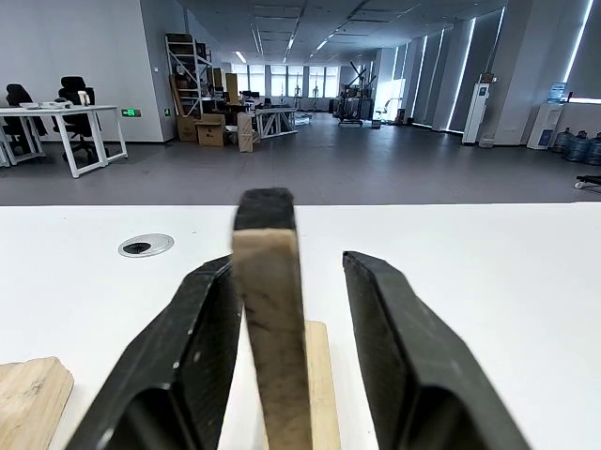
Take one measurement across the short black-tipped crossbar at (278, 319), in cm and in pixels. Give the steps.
True size: about 1.3 cm
Edges: (247, 322), (303, 317)
Size in the image = sqrt((303 - 247)^2 + (322 - 317)^2) = 56 px
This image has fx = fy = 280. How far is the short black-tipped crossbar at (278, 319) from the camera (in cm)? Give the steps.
Distance = focal length * true size / size in the image = 280 * 1.3 / 56 = 6.5 cm
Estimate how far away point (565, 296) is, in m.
0.265
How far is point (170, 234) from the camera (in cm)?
36.1
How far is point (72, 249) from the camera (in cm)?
32.1
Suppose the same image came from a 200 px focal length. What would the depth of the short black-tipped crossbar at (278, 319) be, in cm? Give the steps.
Distance = focal length * true size / size in the image = 200 * 1.3 / 56 = 4.6 cm
